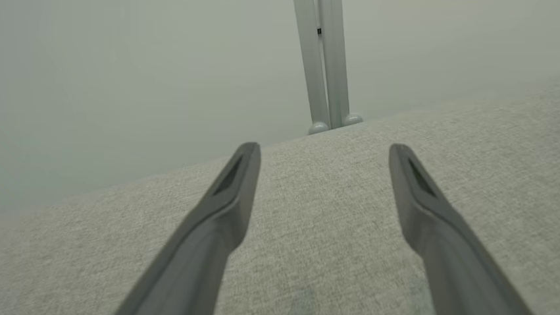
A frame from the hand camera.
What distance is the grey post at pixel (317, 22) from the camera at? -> Estimated at 51.5 centimeters.
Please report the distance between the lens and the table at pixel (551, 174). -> It's 16.5 centimeters away.
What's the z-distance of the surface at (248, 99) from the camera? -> 55.5 centimeters.
